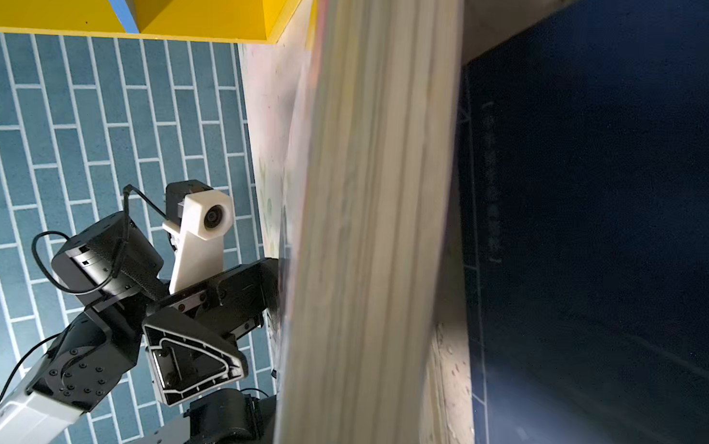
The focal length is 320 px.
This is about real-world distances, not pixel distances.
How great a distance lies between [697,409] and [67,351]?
36.7 centimetres

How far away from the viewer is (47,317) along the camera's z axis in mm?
550

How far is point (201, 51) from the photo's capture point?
2.081ft

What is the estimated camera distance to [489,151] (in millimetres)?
108

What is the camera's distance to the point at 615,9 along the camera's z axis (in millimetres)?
73

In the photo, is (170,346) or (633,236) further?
(170,346)

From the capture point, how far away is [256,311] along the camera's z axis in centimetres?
29.2

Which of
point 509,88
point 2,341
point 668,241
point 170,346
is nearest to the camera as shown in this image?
point 668,241

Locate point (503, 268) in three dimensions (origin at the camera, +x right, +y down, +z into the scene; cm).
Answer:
(4.8, 1.4, 10.8)

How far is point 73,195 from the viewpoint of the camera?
0.556m

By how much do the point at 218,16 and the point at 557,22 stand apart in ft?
1.111

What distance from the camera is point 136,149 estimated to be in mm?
594

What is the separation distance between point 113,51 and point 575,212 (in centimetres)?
74.7

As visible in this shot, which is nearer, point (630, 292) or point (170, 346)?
point (630, 292)

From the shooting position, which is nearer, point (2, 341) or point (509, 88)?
point (509, 88)

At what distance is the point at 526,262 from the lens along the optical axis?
0.100 m

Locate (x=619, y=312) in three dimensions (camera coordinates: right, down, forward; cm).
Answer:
(6.0, 1.9, 7.8)

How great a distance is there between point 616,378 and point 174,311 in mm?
221

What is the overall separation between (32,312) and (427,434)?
0.725 meters

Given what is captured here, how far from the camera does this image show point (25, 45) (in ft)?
1.701

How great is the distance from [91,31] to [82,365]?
0.902ft

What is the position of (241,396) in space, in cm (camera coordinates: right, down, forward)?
(-15.0, 21.7, 41.2)

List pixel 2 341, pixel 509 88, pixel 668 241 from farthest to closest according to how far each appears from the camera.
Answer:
pixel 2 341
pixel 509 88
pixel 668 241
